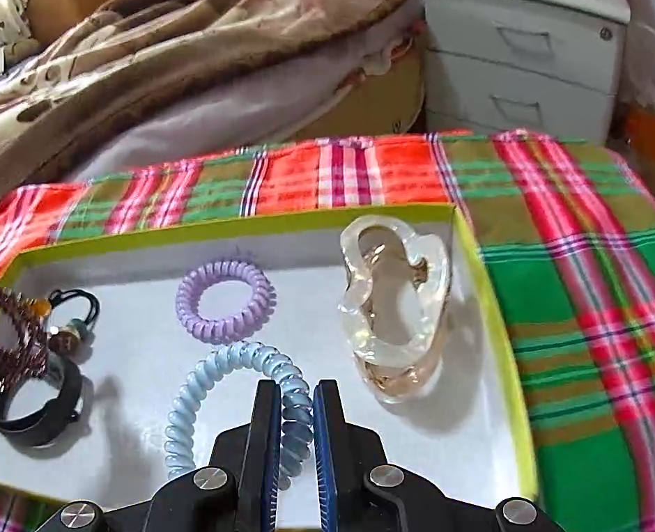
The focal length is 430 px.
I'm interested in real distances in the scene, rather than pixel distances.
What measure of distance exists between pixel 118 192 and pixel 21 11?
2416 mm

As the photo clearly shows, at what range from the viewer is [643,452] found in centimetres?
13.7

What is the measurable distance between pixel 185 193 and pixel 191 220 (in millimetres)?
34

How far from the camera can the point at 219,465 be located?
83mm

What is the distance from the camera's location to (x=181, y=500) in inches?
2.64

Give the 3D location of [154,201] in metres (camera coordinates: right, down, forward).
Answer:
(-0.129, -0.050, 0.302)

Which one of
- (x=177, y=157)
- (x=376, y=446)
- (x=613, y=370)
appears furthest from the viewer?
(x=177, y=157)

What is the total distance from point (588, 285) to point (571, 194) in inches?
3.27

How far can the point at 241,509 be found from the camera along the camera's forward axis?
0.228 feet

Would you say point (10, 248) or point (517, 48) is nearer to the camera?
point (10, 248)

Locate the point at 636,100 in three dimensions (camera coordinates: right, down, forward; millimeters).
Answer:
(723, -389, 750)

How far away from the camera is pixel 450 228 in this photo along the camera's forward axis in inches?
8.58

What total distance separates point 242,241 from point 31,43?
2405 millimetres

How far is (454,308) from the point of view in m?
0.205

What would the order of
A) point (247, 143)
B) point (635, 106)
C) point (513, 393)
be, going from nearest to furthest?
point (513, 393)
point (247, 143)
point (635, 106)

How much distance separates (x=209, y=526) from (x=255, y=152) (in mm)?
301

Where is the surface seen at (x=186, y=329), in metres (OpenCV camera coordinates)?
(-0.073, 0.032, 0.212)

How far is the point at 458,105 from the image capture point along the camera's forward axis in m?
0.806

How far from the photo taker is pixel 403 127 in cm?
84.5

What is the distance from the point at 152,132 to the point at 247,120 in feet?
0.433

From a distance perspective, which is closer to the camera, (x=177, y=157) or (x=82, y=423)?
(x=82, y=423)

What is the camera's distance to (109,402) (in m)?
0.182

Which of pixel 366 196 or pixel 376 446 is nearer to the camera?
pixel 376 446
